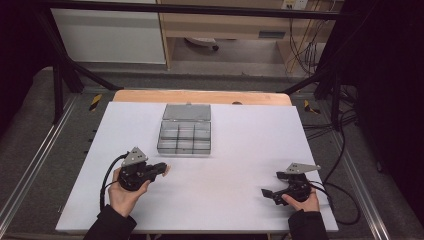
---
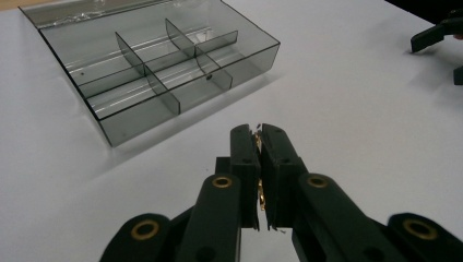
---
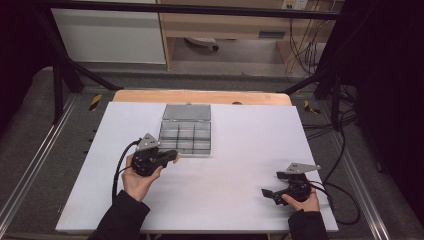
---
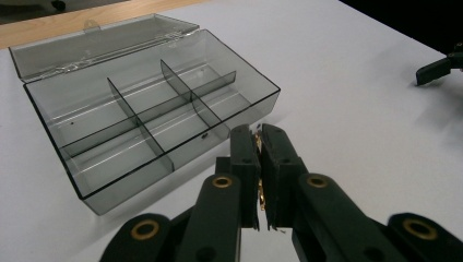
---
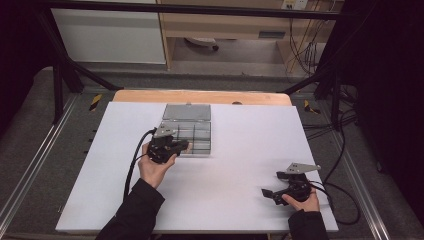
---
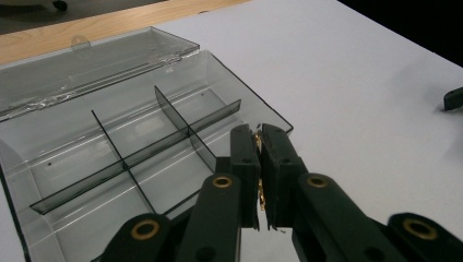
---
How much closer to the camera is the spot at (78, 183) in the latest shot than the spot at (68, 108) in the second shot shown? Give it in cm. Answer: 4.9 centimeters
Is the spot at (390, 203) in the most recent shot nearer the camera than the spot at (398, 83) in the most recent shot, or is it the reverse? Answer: the spot at (390, 203) in the most recent shot
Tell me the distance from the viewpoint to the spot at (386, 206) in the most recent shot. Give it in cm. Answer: 21.0 centimeters
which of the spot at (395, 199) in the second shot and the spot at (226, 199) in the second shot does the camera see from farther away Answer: the spot at (395, 199) in the second shot
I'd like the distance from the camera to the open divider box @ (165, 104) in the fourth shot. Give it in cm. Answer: 22.5 centimeters
